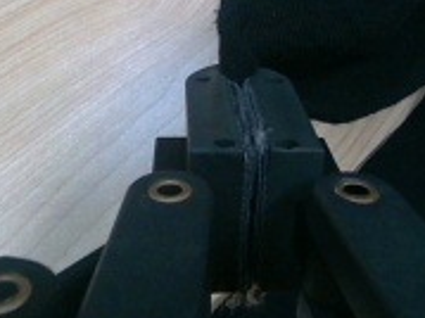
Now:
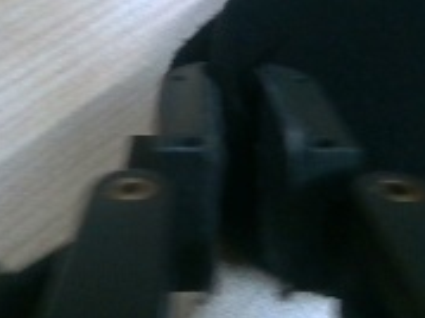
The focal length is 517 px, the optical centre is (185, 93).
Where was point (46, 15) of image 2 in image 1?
out of view
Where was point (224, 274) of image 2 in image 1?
out of view
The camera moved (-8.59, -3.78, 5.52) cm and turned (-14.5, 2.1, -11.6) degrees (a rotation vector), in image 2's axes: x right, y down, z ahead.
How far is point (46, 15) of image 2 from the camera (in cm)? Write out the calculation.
In image 1: out of view, so can't triangulate
Estimated depth ≈ 12.0 cm
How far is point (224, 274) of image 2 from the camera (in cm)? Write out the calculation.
In image 1: out of view, so can't triangulate
Estimated depth ≈ 10.8 cm
